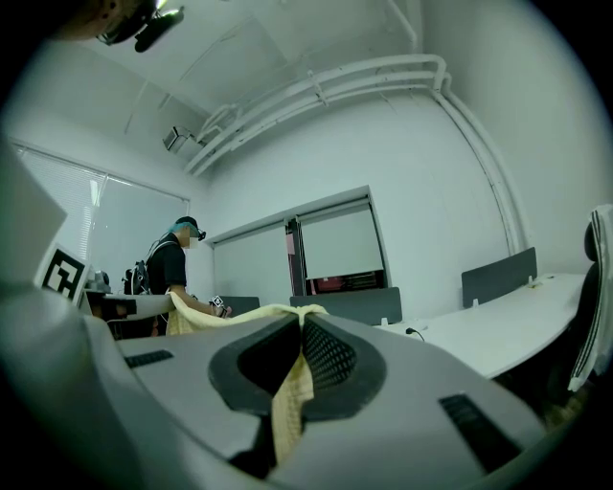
further back: the spot at pixel (312, 205) or the spot at pixel (382, 264) = spot at pixel (312, 205)
the spot at pixel (244, 186) distance to camera (m) = 1.62
depth excess of the spot at pixel (309, 292) over the spot at pixel (406, 186) (m) = 0.40
true distance the spot at pixel (244, 186) to the spot at pixel (382, 264) (m) = 1.70
the spot at pixel (296, 134) depth (from camera) (m) = 1.43
measured depth of the spot at pixel (318, 246) (m) = 1.34
